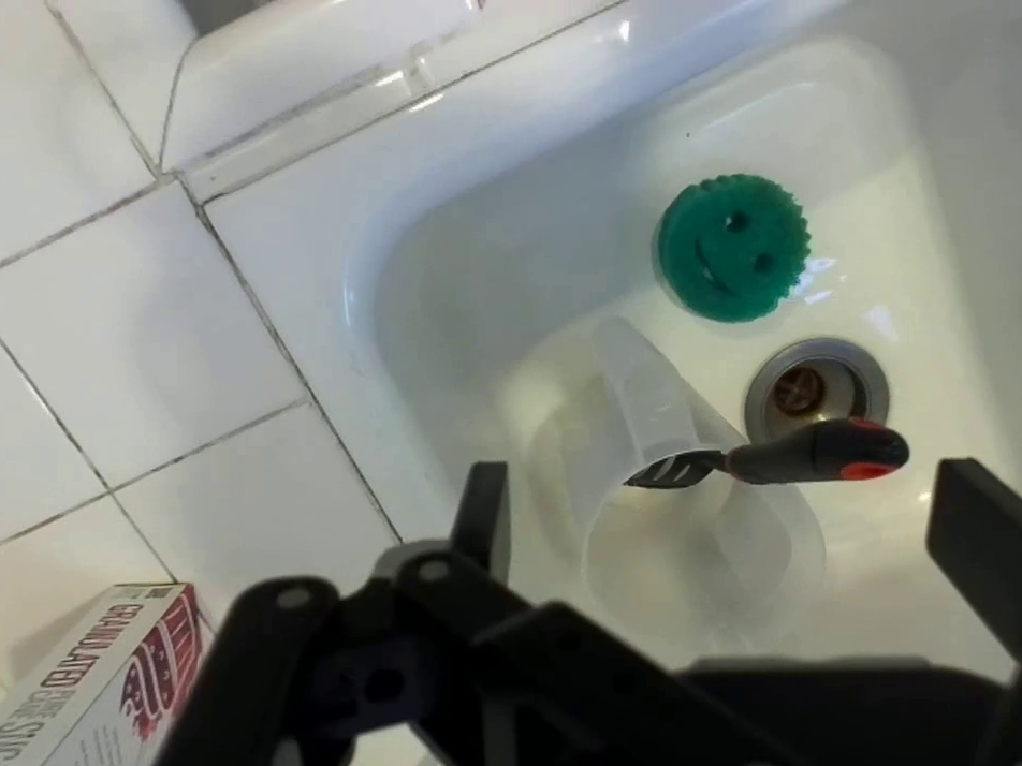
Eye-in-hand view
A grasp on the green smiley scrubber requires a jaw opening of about 103 mm.
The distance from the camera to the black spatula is 294 mm.
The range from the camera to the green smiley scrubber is 521 mm.
